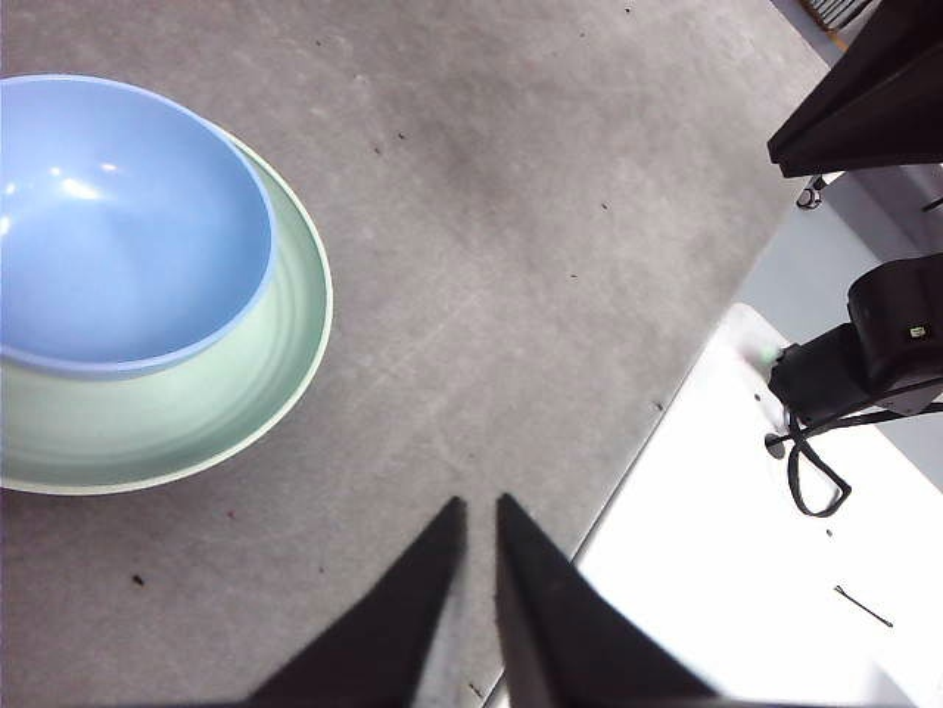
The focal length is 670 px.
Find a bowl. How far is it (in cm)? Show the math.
Position in the image: (139, 221)
Opposite edges: (137, 87), (137, 373)
Size in the image = 373 − 87 = 286 px
True size ≈ 11.4 cm
Distance from the camera = focal length × true size / size in the image = 670 × 11.4 / 286 = 26.7 cm
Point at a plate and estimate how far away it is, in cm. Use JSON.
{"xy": [80, 435], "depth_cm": 25.2}
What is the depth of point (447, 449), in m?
0.36
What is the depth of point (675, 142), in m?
0.60
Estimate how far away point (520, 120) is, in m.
0.51
